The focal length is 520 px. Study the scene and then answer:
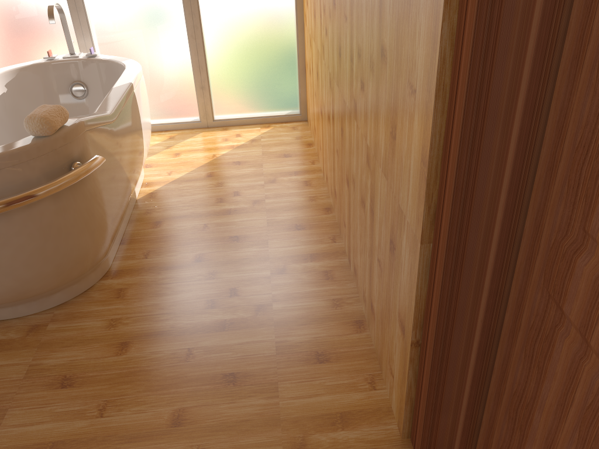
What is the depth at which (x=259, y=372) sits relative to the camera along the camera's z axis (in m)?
1.68

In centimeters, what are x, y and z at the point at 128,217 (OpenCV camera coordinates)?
(-84, -3, 255)

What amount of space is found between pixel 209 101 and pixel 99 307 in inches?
75.4

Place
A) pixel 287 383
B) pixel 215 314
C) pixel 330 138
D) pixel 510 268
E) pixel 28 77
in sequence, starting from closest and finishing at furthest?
1. pixel 510 268
2. pixel 287 383
3. pixel 215 314
4. pixel 330 138
5. pixel 28 77

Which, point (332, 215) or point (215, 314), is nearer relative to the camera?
point (215, 314)

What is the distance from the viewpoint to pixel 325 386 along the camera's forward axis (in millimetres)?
1623

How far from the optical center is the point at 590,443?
0.82 meters

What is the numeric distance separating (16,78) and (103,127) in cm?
125

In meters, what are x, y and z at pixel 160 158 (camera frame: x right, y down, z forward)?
(-0.85, -0.40, 3.19)

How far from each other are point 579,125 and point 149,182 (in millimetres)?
2482

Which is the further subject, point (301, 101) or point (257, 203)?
point (301, 101)

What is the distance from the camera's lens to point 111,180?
81.6 inches

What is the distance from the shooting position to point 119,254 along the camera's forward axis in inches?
90.9

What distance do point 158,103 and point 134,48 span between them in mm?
380

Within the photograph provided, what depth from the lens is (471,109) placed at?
0.89 metres

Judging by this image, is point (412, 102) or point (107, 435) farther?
point (107, 435)

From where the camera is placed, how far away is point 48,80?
298 centimetres

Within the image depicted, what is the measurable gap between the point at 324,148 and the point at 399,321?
1.52m

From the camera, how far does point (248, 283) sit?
2090 millimetres

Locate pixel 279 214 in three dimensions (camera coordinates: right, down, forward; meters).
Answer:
(-0.10, -0.05, 2.54)

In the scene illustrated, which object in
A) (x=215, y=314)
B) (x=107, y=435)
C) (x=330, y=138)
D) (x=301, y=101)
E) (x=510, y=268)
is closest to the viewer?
(x=510, y=268)

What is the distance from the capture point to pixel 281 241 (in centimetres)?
234

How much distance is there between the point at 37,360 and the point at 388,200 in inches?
51.5
